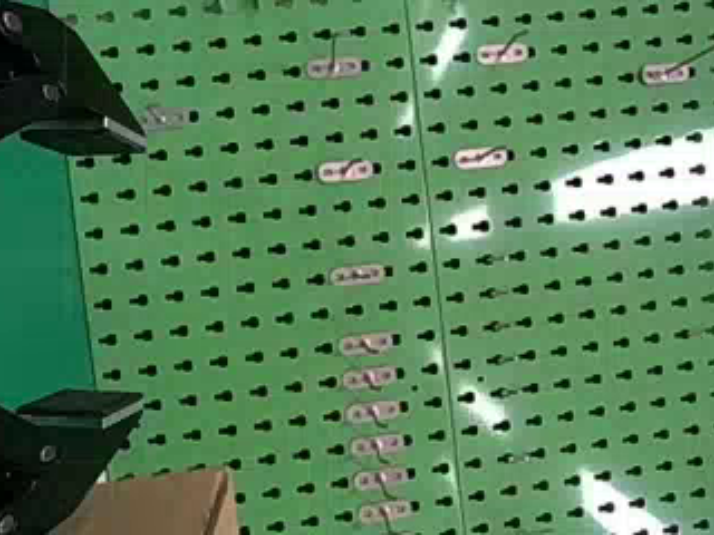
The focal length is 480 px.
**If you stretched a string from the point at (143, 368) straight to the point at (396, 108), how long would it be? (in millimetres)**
583 millimeters.

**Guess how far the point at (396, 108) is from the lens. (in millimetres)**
785 millimeters.

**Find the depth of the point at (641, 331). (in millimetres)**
827 millimeters.

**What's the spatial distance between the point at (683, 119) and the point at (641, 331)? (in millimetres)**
371 millimeters.

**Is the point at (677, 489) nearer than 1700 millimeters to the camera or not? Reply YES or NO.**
YES.

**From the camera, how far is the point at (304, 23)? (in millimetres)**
771 millimeters.

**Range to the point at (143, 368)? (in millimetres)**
759 millimeters.

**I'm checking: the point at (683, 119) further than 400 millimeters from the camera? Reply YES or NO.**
YES.

